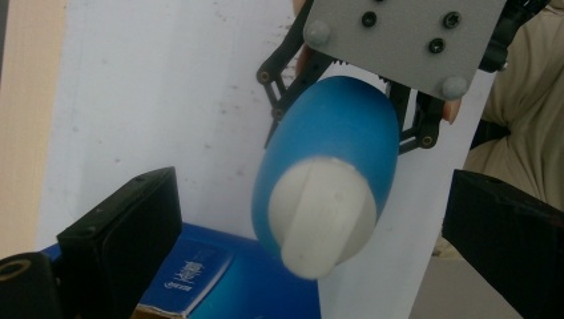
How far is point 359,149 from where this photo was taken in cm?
10.4

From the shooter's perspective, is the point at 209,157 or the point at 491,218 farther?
the point at 209,157

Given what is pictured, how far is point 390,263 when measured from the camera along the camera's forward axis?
0.366 m

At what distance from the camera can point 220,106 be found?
1.138ft

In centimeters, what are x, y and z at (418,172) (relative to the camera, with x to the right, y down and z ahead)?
(16.5, 1.5, 34.9)

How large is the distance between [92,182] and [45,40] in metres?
0.181

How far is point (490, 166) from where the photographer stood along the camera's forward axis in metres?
0.449

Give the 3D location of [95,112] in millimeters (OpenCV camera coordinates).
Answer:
(-232, -59, 355)

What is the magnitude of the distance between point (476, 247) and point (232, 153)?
29.8cm

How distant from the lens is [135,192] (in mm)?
77

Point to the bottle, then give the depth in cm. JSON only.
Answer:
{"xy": [325, 165], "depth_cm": 9.7}

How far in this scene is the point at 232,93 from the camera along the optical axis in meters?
0.344

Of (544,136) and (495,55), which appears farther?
(544,136)

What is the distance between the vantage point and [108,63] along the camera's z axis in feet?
1.134

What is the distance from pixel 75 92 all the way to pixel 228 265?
0.927 feet

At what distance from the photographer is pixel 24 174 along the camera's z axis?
0.370 metres

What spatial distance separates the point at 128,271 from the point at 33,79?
414 millimetres

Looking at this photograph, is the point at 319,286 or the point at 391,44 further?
the point at 319,286
